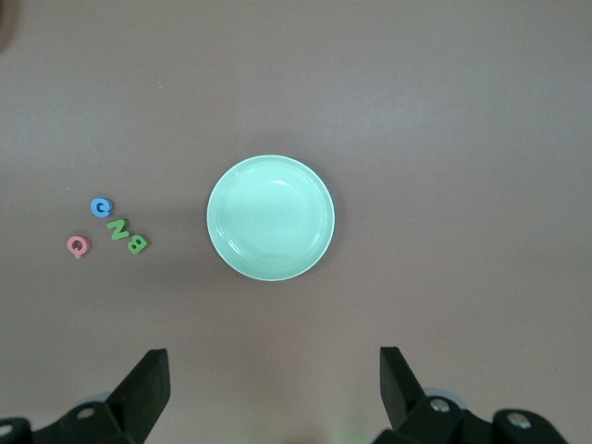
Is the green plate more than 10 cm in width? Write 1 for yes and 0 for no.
1
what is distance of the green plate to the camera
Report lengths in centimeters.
Approximately 57.3 cm.
